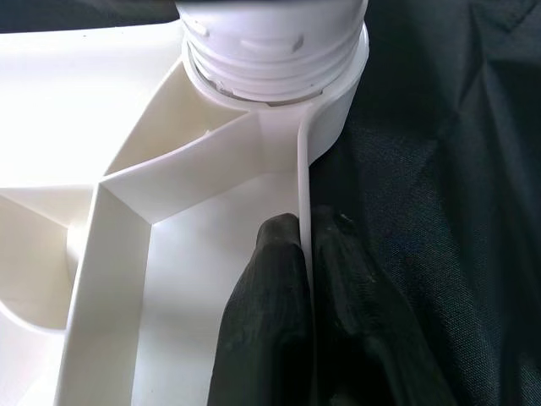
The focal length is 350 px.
(1) What's the distance to the spot at pixel (457,222) from the camera position? Answer in millimetres. Format: JSON
Solution: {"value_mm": 117}
(2) What's the range from the camera to the spot at pixel (454,72)? Answer in millimetres. Format: JSON
Solution: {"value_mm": 144}
(3) What's the z-distance of the spot at pixel (478,142) from the camera? Answer in millimetres. Format: JSON
Solution: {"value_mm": 132}
